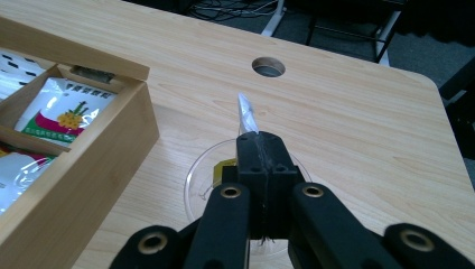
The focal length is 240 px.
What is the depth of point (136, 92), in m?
0.196
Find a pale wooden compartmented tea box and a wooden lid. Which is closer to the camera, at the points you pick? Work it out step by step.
Pale wooden compartmented tea box: pixel (49, 221), depth ~ 14.6 cm
Wooden lid: pixel (24, 39), depth ~ 11.9 cm
Compare the depths: 11.9 < 14.6
Answer: wooden lid
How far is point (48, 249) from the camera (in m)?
0.152
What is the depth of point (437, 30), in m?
1.878
